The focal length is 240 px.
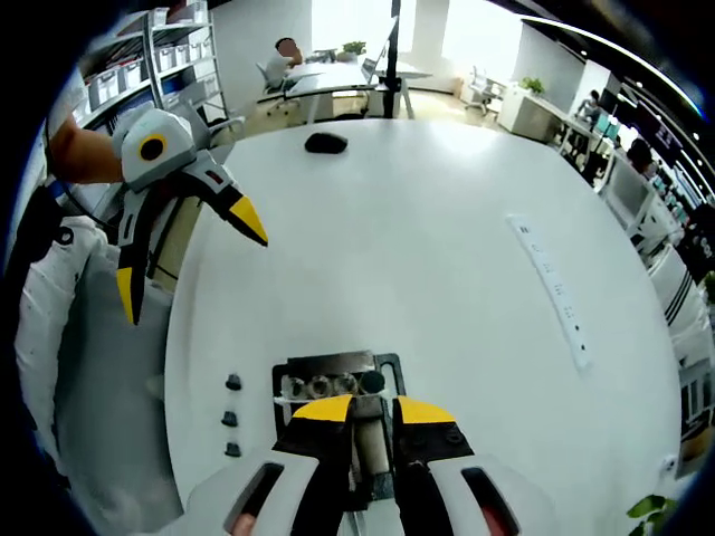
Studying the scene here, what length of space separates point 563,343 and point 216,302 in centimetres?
49.5

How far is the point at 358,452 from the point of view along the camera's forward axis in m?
0.173

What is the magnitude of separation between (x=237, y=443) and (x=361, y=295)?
0.231m

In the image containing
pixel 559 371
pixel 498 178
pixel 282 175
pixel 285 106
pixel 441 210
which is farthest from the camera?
pixel 285 106

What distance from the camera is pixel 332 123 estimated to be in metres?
0.552

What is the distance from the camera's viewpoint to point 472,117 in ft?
8.467

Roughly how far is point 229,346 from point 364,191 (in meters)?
0.317

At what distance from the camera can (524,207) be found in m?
0.399

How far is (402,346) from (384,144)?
1.501ft

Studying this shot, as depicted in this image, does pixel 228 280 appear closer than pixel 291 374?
No

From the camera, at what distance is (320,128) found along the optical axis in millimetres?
529

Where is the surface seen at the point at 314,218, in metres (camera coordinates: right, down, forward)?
(-0.084, -0.102, 0.348)

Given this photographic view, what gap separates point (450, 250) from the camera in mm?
325

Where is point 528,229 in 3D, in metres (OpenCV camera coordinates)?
(0.302, -0.104, 0.365)

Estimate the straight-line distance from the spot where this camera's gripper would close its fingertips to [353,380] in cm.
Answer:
6.7

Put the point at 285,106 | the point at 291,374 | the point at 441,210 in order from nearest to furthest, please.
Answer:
the point at 291,374
the point at 441,210
the point at 285,106

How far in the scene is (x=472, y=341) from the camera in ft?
0.846

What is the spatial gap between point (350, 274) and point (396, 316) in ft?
0.260

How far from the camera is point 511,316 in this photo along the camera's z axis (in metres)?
0.275

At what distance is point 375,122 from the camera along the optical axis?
561 mm

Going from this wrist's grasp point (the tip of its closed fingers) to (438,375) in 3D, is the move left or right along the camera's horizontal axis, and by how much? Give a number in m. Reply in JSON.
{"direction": "right", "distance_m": 0.072}

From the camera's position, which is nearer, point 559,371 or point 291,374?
point 291,374

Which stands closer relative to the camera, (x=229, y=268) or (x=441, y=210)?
(x=229, y=268)

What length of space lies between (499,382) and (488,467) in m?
0.225

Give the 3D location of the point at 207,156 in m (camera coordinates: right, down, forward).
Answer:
(-0.163, -0.129, 0.172)

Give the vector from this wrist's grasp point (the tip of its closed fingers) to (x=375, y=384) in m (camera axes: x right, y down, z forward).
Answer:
(0.002, 0.016, 0.048)

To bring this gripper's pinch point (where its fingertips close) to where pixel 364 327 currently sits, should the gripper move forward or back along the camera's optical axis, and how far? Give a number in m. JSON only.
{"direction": "forward", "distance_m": 0.138}
